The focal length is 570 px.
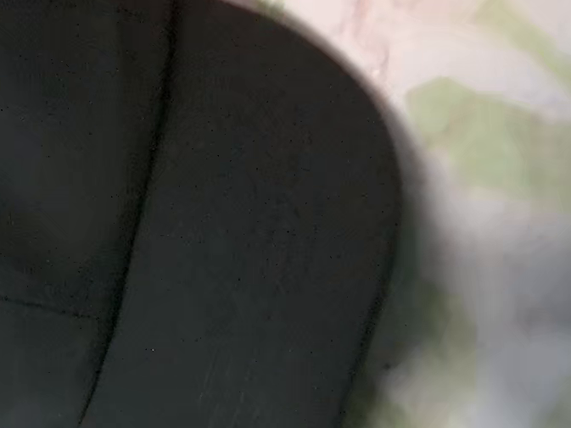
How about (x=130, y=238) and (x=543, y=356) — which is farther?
(x=130, y=238)

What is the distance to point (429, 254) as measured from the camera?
0.131m

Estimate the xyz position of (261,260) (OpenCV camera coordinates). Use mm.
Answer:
(-7, 11, 144)

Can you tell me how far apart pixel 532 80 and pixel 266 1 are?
0.284 feet

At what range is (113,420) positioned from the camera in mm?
172

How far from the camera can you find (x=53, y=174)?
153 millimetres

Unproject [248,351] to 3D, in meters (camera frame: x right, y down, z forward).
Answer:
(-0.010, 0.031, 0.144)

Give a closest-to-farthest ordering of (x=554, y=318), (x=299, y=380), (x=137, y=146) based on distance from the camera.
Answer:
(x=554, y=318) → (x=299, y=380) → (x=137, y=146)

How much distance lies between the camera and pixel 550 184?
4.52 inches

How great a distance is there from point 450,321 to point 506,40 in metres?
0.056

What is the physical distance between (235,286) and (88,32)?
80 mm

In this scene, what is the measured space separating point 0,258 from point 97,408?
0.176 feet

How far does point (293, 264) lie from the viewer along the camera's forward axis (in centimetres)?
14.0

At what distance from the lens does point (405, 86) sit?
0.453ft

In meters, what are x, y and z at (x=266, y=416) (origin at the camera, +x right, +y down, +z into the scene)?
(-0.005, 0.045, 0.141)

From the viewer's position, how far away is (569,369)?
11.1 cm

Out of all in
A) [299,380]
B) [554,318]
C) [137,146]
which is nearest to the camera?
[554,318]

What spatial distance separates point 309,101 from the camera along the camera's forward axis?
147mm

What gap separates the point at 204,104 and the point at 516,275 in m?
0.089

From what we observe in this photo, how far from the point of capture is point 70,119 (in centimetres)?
15.3

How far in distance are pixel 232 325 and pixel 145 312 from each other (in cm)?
3.1

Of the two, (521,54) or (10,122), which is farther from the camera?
(10,122)

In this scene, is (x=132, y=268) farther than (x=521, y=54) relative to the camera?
Yes
